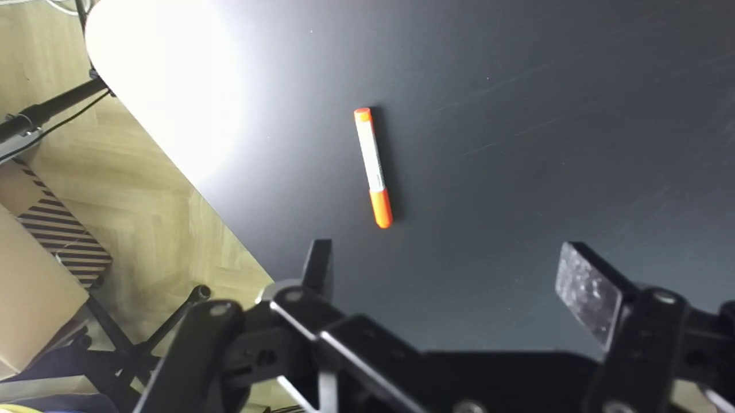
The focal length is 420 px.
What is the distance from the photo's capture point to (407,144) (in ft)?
1.52

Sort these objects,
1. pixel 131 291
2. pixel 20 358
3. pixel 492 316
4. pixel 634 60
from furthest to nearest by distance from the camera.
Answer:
pixel 131 291 → pixel 20 358 → pixel 492 316 → pixel 634 60

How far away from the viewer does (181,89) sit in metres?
0.43

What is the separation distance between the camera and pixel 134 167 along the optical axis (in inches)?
49.74

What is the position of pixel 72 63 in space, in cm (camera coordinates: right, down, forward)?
(-79.0, -38.8, 112.6)

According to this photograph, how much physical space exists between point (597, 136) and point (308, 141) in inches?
12.23

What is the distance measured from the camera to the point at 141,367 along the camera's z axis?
4.913ft

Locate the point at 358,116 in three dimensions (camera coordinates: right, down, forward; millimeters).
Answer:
(-11, -97, 440)

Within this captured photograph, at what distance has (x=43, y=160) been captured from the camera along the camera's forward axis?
126.5 cm

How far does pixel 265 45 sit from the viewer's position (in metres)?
0.41

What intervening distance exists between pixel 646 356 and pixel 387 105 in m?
0.38

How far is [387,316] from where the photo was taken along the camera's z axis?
2.002 ft

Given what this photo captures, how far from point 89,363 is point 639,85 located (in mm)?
1365

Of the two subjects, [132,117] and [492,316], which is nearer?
[492,316]

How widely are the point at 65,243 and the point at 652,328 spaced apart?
1546 mm

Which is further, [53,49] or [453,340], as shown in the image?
[53,49]

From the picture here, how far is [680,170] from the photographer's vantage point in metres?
0.47

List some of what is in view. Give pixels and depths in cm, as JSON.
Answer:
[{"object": "bright glare", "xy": [166, 86], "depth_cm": 42.8}, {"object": "marker", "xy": [372, 166], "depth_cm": 46.7}]
